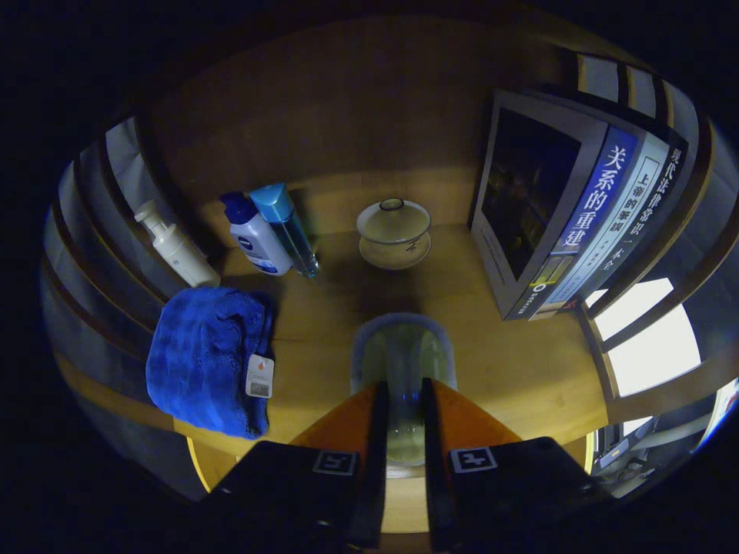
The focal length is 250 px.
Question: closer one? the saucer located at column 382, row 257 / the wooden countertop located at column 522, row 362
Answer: the wooden countertop

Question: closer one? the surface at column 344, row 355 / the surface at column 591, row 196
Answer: the surface at column 591, row 196

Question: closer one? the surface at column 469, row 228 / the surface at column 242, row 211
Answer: the surface at column 242, row 211

